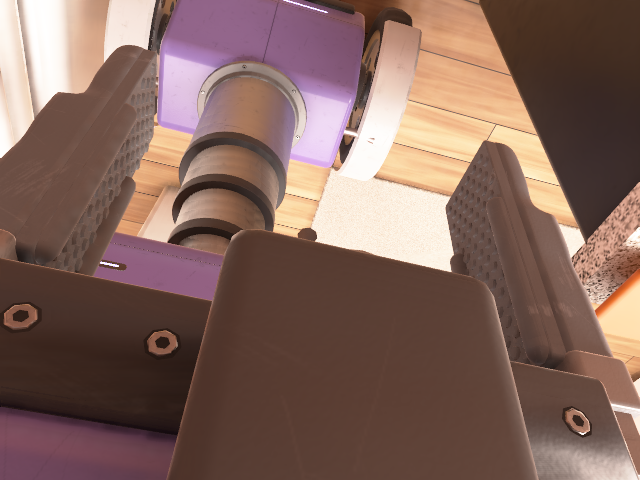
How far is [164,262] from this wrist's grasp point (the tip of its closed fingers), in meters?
0.33

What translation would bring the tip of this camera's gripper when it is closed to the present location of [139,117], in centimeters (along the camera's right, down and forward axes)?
(-4.5, -0.1, -2.2)

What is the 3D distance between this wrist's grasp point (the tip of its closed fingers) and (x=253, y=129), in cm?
62.8

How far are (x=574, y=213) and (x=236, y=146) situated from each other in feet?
1.48

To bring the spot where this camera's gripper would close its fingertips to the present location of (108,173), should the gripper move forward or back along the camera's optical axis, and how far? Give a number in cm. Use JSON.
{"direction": "back", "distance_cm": 3.7}

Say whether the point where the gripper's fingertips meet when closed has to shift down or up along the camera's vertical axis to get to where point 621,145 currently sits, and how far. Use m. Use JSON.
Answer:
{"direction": "up", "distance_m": 0.072}

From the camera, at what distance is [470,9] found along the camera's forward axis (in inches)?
44.93

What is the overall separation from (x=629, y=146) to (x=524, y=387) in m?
0.57

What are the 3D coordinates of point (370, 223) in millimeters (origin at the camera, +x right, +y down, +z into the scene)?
(155, -51, 1583)

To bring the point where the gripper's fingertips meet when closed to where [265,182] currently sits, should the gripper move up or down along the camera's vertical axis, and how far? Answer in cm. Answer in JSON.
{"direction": "up", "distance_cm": 5.0}

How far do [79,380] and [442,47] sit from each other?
127.3 centimetres

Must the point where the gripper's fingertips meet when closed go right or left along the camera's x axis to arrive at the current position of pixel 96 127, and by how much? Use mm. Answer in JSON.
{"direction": "left", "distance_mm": 47}

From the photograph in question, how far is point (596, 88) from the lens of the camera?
628mm

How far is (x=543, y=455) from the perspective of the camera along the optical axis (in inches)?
2.80

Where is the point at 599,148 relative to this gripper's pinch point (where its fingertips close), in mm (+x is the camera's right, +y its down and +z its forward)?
(324, -75, 442)

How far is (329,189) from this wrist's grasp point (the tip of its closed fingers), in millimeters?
1350

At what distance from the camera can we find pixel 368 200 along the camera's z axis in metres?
1.52

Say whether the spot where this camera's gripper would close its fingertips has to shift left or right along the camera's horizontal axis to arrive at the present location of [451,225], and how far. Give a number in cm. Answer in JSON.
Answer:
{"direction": "right", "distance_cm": 4.2}

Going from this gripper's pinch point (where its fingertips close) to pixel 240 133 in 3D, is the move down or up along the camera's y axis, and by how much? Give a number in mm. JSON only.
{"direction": "up", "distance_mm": 122}

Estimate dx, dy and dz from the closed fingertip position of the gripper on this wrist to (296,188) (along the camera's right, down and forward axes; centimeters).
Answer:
(-6.8, -12.1, 136.7)
